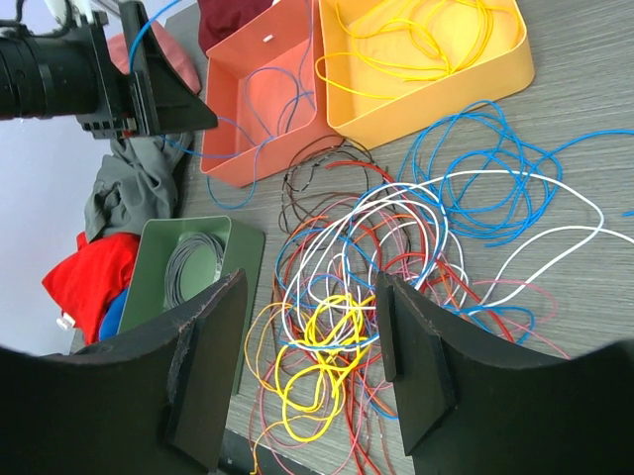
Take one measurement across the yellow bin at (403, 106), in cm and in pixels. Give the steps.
True size ≈ 19.2 cm
Edges: (326, 75), (532, 62)
Apparent size = sqrt((532 - 326)^2 + (75 - 62)^2) = 206 px
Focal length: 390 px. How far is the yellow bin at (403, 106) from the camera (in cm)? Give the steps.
Depth = focal length * true size / apparent size = 390 * 19.2 / 206 = 36.3 cm
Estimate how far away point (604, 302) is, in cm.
26.6
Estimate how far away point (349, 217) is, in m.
0.39
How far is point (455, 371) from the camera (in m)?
0.07
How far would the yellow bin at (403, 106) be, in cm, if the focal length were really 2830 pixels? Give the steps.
Depth = focal length * true size / apparent size = 2830 * 19.2 / 206 = 263.8 cm
